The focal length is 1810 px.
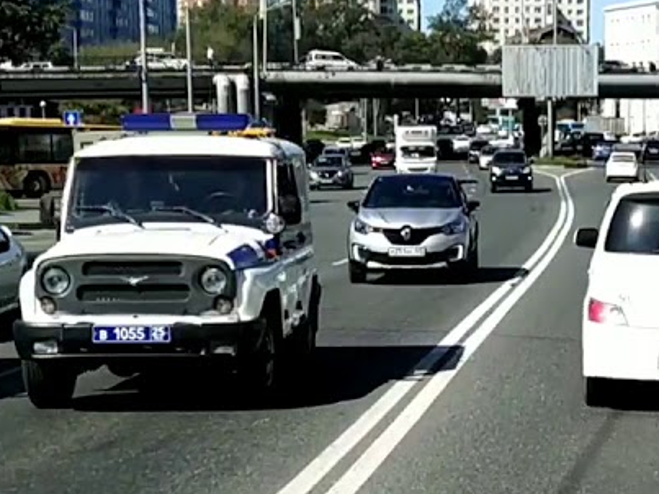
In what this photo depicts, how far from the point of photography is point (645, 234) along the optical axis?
13308mm

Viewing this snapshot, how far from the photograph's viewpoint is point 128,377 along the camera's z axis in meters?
15.4

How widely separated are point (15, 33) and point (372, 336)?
4249 centimetres

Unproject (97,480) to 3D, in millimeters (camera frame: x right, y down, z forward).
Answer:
(-1279, 1294, 10170)

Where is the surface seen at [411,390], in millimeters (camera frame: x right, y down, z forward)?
(638, 1118, 14144)

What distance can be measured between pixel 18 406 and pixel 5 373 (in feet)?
8.10

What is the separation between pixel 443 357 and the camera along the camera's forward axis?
54.1 ft

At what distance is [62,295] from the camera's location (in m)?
13.1

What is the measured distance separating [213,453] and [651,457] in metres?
2.67

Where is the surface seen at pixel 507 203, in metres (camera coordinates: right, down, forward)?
(5.74, -1.40, 58.28)

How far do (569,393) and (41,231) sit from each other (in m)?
30.3

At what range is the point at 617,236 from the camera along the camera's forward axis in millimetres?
13391

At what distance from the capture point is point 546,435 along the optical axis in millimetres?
11630

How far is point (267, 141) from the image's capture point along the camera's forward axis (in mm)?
15045

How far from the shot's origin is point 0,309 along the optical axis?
755 inches

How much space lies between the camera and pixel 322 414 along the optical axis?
12884mm
